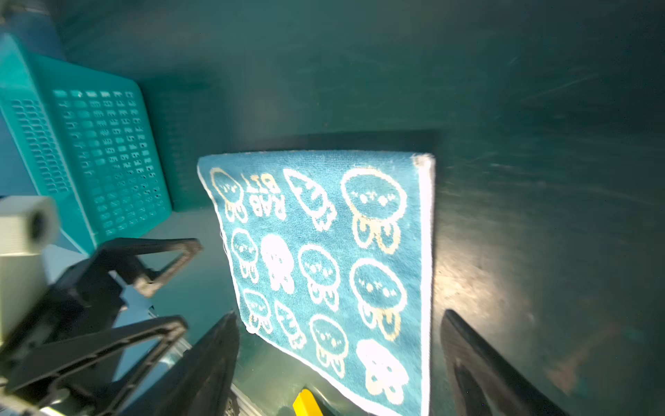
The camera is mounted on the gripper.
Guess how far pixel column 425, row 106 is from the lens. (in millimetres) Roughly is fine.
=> 144mm
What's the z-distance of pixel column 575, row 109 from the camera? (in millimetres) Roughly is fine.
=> 110mm
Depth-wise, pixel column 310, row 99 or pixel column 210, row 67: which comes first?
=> Pixel column 310, row 99
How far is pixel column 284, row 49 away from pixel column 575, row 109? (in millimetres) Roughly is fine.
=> 186mm
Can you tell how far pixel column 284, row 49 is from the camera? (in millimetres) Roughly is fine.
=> 186mm
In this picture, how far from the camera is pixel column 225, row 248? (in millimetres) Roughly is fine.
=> 310mm
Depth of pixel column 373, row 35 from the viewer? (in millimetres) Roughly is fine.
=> 148mm
